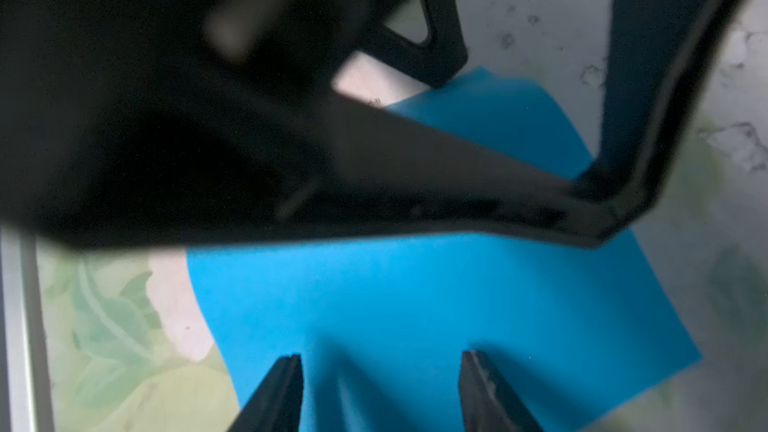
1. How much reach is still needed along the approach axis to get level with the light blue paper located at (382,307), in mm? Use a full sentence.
Projected onto the approach axis, the distance from the fingertips to the light blue paper located at (382,307) comes to 17 mm.
